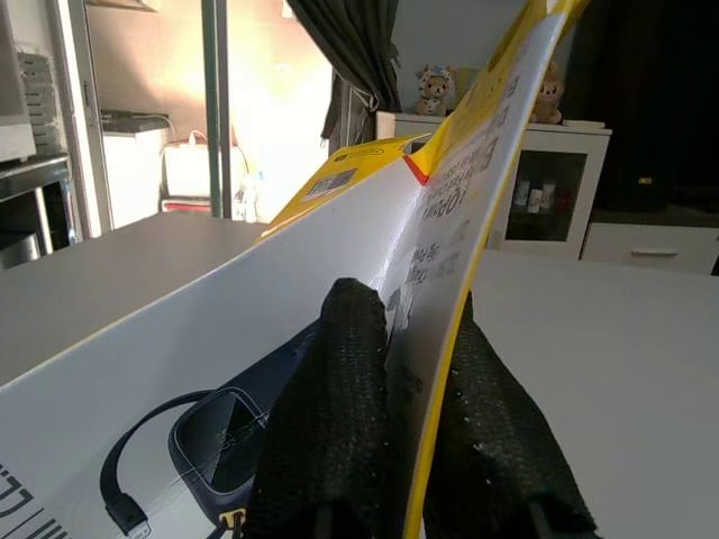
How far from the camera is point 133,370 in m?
0.10

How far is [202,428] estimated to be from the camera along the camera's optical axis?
110 millimetres

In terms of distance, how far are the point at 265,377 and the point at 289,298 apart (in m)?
0.02

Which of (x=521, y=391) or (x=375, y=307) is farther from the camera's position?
(x=375, y=307)

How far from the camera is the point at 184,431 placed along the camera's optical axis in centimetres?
10.9

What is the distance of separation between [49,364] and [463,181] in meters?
0.09

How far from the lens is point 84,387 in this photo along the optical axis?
9.5 cm

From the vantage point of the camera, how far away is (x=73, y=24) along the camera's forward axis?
3.923ft

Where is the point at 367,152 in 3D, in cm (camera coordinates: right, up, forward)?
(0.2, 4.2, 16.6)

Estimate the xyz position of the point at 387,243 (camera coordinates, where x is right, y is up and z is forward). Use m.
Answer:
(0.008, 0.007, 0.142)

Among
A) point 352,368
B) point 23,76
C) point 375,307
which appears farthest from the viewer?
point 23,76

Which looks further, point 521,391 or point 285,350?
point 285,350

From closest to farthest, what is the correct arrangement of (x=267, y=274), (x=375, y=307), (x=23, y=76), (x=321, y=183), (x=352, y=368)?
1. (x=352, y=368)
2. (x=375, y=307)
3. (x=267, y=274)
4. (x=321, y=183)
5. (x=23, y=76)

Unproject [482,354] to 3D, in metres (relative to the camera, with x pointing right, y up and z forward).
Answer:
(0.019, -0.014, 0.070)

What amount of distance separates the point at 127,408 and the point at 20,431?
1.9cm

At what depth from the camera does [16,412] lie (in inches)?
3.44

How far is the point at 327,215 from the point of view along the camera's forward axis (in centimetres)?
13.2

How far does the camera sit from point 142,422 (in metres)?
0.10

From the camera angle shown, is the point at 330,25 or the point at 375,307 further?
the point at 330,25

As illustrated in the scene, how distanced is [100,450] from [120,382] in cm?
1.5

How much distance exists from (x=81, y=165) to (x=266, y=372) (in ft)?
4.85

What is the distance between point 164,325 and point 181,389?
16 mm

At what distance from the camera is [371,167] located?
14.9 centimetres
